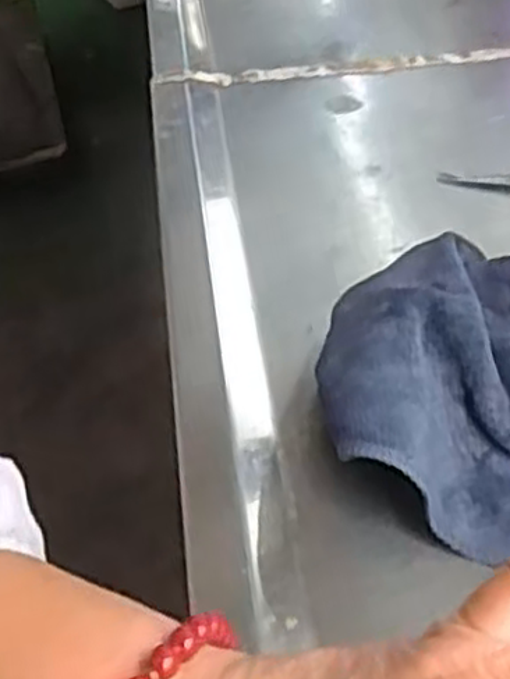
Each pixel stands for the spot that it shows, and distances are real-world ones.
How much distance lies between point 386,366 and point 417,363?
13mm

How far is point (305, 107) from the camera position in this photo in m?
0.601

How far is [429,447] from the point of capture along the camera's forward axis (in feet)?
1.240

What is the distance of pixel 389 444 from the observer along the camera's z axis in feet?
1.190

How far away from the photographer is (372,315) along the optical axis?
0.415m

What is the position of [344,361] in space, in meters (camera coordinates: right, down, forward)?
(0.040, 0.009, 0.402)

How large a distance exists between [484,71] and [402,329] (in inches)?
11.98

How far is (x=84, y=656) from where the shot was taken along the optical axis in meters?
0.243

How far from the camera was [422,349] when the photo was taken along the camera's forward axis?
0.400 meters

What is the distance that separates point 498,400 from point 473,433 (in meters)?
0.019

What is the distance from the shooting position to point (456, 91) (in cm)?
60.3

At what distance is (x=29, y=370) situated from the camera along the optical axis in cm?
121.8

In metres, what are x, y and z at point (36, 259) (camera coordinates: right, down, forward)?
(-0.380, -0.146, 1.650)

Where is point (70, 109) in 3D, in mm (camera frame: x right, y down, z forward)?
(-333, -420, 1660)

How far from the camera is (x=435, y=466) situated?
14.91 inches

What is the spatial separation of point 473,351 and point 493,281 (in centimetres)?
4.6
